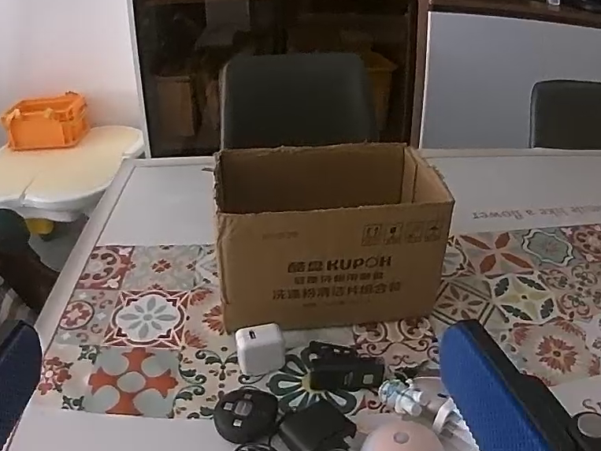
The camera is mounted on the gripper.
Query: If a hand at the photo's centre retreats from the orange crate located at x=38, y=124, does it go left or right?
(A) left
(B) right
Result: (B)
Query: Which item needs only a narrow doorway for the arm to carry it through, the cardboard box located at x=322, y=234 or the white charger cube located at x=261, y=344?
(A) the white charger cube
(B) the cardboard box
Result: (A)
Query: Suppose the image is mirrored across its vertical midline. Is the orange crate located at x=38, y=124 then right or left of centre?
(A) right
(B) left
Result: (A)
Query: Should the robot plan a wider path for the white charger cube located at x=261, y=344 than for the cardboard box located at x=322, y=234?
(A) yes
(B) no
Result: (B)
